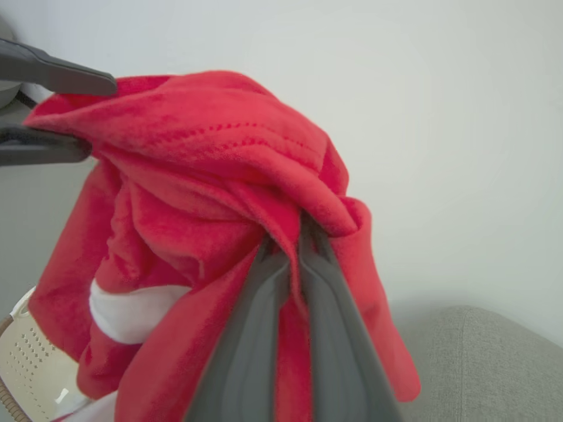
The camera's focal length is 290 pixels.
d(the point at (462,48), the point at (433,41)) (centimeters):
4
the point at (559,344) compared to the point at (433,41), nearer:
point at (433,41)
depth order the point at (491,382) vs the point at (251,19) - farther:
point at (251,19)
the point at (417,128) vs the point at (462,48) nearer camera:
point at (462,48)
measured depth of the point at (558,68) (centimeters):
31
